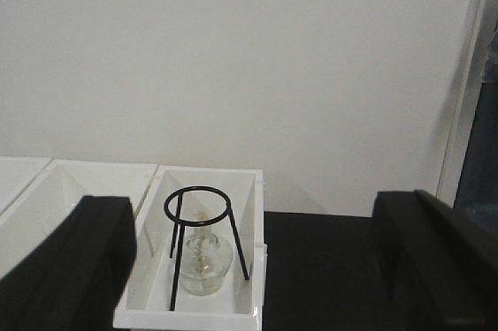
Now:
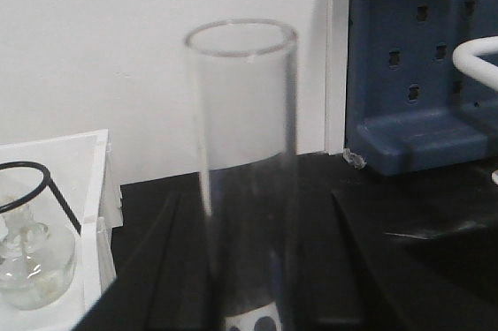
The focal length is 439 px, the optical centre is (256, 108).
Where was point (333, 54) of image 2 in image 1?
[454, 141]
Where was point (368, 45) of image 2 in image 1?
[489, 141]
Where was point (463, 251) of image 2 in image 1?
out of view
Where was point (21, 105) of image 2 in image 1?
[200, 138]
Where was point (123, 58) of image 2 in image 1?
[280, 116]
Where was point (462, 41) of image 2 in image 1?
out of view
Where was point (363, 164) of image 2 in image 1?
hidden
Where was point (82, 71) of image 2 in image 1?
[248, 121]
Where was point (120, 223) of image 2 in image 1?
hidden
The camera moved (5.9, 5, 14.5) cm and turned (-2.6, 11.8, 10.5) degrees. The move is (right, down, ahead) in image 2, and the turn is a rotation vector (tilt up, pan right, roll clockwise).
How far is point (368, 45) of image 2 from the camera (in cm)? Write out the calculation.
Same point in image 1: (489, 141)
Lens distortion: small
Without the rotation = (489, 141) rotated by (2.6, -11.8, -10.5) degrees = (384, 88)
Shift in y = 88 - 45 = 43 px
Pixels from centre = 88 - 108 = -20 px
Depth = (focal length * move down - pixels from centre * move ahead) / shift = (439 * 5 - (-20) * 14.5) / 43 = (2195 - (-290)) / 43 = 2485 / 43 = 57.8 cm
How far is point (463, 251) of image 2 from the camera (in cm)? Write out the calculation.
Same point in image 1: out of view, so can't triangulate
Depth by eye ~ 49.4 cm
